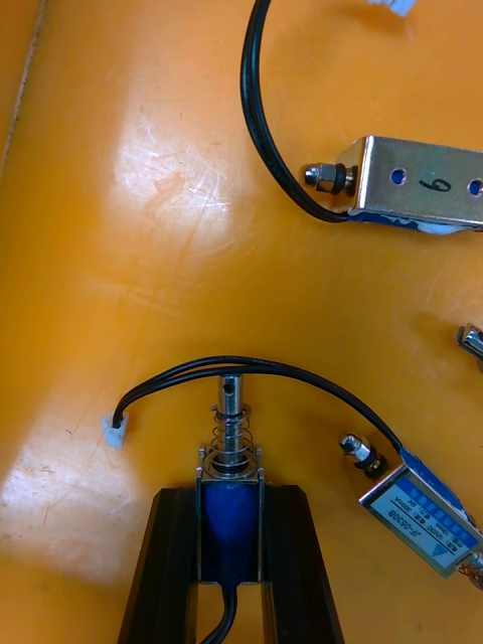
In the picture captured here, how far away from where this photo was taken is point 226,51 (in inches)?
3.26

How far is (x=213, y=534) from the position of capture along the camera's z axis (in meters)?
0.092

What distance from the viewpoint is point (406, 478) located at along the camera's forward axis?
0.082 metres

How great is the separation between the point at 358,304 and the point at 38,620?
0.126 meters

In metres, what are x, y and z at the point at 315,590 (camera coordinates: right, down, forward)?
(0.015, 0.050, 0.070)

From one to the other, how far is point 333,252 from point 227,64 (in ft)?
0.151

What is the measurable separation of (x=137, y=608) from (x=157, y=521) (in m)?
0.020

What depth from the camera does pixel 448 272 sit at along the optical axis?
8.9cm

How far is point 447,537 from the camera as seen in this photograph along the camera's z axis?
0.085 meters

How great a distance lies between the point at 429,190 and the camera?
2.82 inches

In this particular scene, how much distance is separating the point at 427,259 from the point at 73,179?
0.267ft

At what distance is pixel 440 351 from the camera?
9.3 centimetres

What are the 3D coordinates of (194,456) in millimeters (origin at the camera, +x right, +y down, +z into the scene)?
(-9, 37, 100)

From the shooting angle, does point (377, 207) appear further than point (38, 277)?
No

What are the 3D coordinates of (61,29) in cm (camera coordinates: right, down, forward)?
(-3.6, -6.0, 8.3)

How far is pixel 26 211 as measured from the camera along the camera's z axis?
0.293ft

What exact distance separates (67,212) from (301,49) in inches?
2.42

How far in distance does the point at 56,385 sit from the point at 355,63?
0.329ft

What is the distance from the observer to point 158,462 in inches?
3.98
